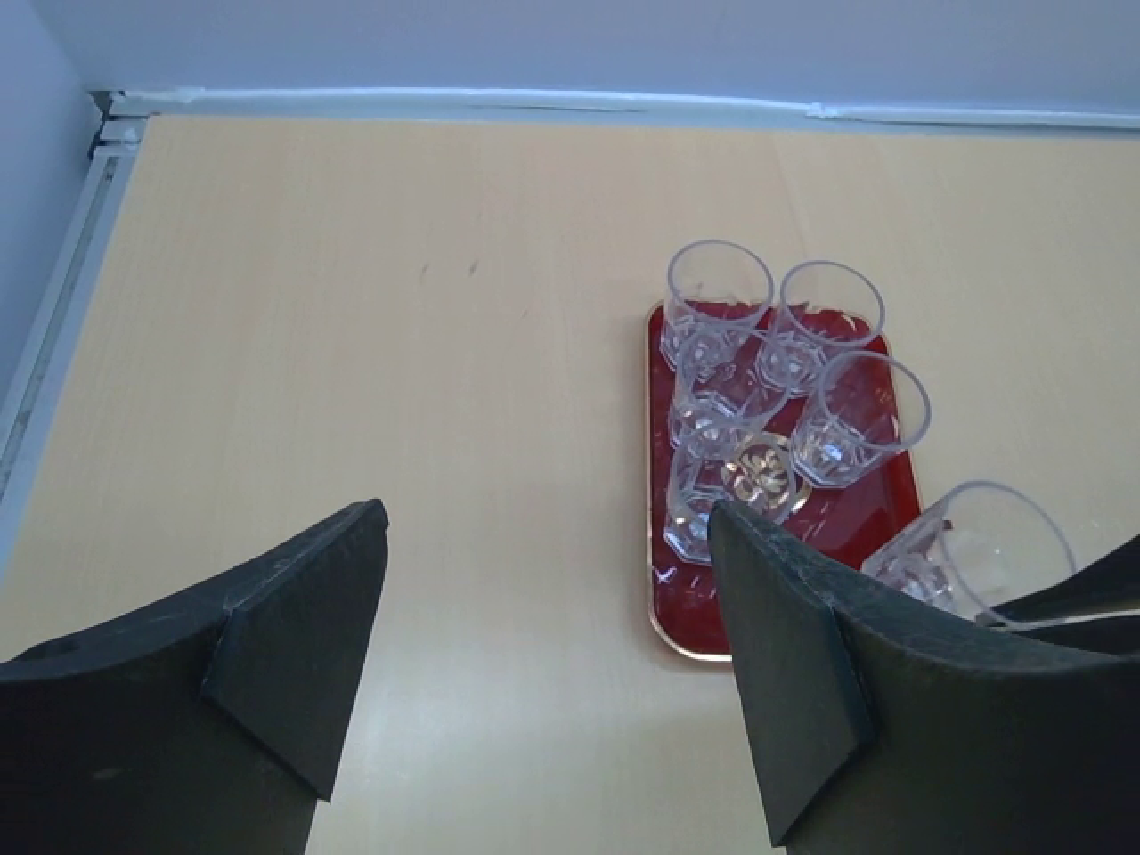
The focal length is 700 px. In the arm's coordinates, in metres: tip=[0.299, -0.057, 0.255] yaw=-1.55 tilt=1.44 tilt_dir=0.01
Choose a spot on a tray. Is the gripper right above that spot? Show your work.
Tray: pixel (684, 604)
Going straight down, the gripper lands at: (527, 713)
Error right in the image ≈ 0.083 m
Error up in the image ≈ 0.056 m
Image right, in the arm's axes = (cos(yaw), sin(yaw)) = (cos(-1.55), sin(-1.55)) = (0.021, -1.000)
Image up, in the arm's axes = (-sin(yaw), cos(yaw)) = (1.000, 0.021)
Move = error right × image right + error up × image up = 0.083 × (0.021, -1.000) + 0.056 × (1.000, 0.021) = (0.058, -0.082) m
Target = tip + move = (0.299, -0.057) + (0.058, -0.082) = (0.357, -0.139) m
Distance to move = √(0.058² + (-0.082)²) = 0.100 m
Lined up (within 0.02 m)? 0.100 ≥ 0.02, so no
